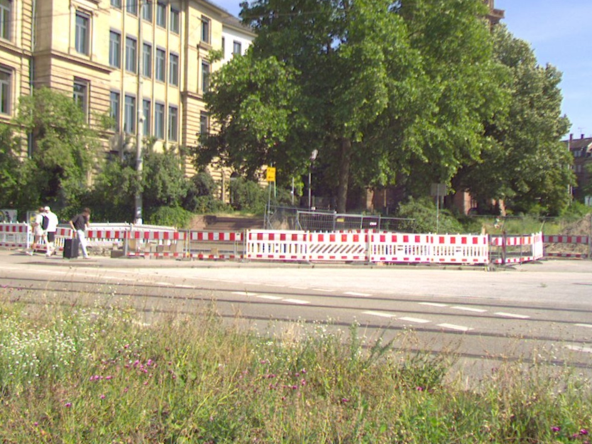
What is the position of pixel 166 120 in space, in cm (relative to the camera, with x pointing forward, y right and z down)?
(4957, -1048, -797)

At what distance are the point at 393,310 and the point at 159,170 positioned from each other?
20.2m

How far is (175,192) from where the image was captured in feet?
100

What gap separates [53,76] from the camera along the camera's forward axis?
38.1m

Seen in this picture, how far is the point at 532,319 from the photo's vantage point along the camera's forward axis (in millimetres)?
9971

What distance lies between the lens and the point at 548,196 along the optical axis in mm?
71385

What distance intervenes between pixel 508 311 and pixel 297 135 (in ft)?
79.4

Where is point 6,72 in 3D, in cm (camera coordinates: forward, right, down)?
(3688, -1784, -893)

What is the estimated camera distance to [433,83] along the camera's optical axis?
32.8 m

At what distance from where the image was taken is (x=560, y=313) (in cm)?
1063

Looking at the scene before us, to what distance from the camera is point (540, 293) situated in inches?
539

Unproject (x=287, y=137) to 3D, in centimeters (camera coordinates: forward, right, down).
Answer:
(3662, -51, -478)

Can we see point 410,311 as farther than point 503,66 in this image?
No

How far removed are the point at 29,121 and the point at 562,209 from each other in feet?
202

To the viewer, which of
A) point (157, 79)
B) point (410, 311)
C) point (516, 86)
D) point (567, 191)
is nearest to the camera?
point (410, 311)

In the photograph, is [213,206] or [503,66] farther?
[213,206]

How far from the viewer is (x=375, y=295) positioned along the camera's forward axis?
12665 mm

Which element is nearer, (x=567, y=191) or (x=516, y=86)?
(x=516, y=86)

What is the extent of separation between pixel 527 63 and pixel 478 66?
9599 millimetres

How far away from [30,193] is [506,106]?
2754 cm

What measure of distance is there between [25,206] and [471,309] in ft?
89.8

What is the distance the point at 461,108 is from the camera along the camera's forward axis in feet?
116

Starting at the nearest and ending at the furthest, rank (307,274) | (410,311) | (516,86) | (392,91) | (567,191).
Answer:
(410,311) → (307,274) → (392,91) → (516,86) → (567,191)
